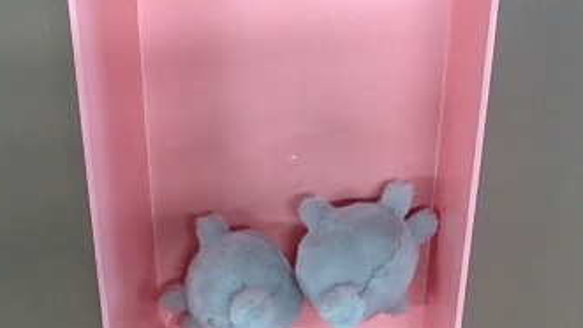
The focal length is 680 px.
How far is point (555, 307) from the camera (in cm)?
55.4
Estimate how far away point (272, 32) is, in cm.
47.6
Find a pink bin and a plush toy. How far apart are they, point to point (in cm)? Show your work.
Pink bin: pixel (263, 64), depth ≈ 48.5 cm
Plush toy: pixel (358, 254), depth ≈ 47.2 cm
Offset in the image plane ≈ 15.1 cm
Depth offset = 48.5 - 47.2 = 1.3 cm
Straight-line distance = sqrt(offset in the image plane^2 + depth offset^2) = sqrt(15.1^2 + 1.3^2) = 15.2 cm
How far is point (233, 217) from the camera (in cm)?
53.5
